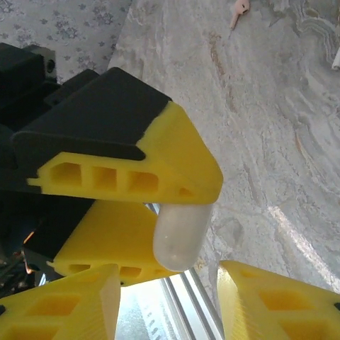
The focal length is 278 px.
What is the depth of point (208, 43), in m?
0.348
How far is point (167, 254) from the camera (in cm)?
11.2
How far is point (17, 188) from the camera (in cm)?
9.2
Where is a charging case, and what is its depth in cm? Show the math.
Pixel: (181, 237)
Edge pixels: (154, 230), (204, 240)
Size in the image = sqrt((204 - 154)**2 + (240 - 230)**2) = 51 px
Actual size ~ 2.0 cm
Depth = focal length * actual size / size in the image = 278 * 2.0 / 51 = 10.9 cm
